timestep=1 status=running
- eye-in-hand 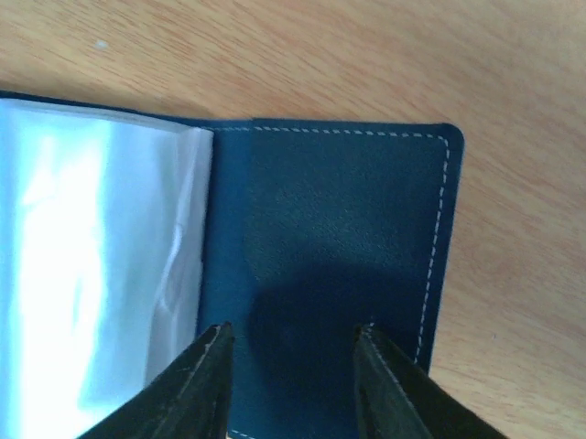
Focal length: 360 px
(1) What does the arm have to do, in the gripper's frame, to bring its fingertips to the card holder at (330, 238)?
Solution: right: 1.3 centimeters, up: 1.2 centimeters and forward: 3.7 centimeters
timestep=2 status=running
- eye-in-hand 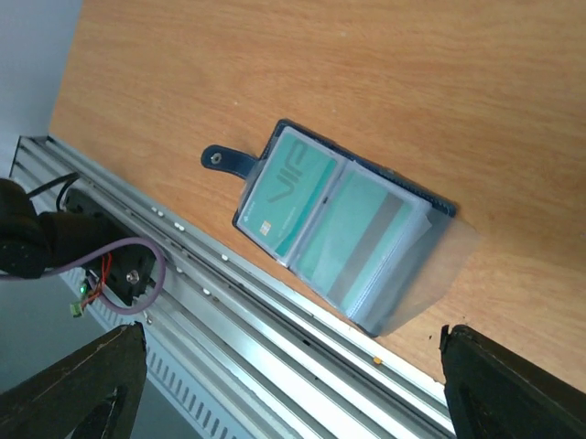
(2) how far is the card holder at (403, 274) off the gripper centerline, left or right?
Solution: right: 7.0 centimeters
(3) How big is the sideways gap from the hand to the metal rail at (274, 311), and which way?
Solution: left: 1.6 centimeters
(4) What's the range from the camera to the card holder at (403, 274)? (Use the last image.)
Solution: ~22.8 centimeters
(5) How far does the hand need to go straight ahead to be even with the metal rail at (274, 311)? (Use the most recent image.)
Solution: ~17.6 centimeters
